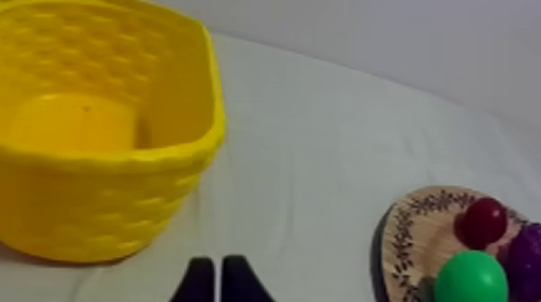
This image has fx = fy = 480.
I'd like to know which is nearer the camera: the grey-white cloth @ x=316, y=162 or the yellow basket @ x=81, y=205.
The yellow basket
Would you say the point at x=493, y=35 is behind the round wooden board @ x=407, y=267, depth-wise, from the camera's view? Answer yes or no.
Yes
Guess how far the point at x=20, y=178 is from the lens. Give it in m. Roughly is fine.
About 0.25 meters
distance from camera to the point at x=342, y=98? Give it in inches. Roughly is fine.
About 27 inches
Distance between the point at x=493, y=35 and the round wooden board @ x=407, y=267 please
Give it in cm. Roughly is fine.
About 53 centimeters
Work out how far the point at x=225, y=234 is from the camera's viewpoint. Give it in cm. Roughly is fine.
About 40 centimeters
